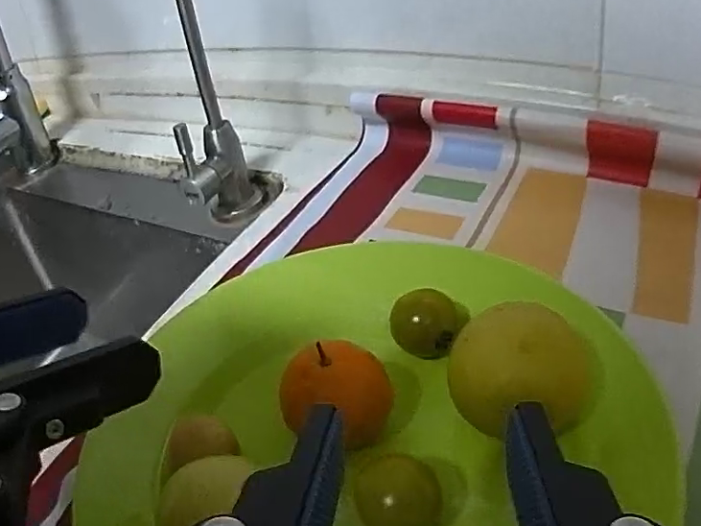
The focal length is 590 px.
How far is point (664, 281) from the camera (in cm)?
27.5
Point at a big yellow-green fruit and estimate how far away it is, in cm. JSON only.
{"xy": [517, 363], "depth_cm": 18.7}
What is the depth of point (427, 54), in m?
0.369
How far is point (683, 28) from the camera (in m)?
0.291
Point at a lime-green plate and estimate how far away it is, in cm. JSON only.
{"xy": [637, 482], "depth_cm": 17.9}
